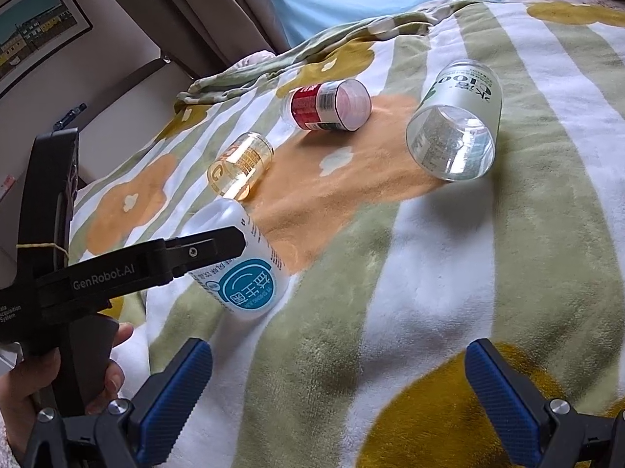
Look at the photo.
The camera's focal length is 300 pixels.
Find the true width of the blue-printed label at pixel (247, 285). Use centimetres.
3.9 cm
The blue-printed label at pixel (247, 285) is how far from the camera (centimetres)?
20.0 cm
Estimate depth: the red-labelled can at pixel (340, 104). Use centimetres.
31.6 cm
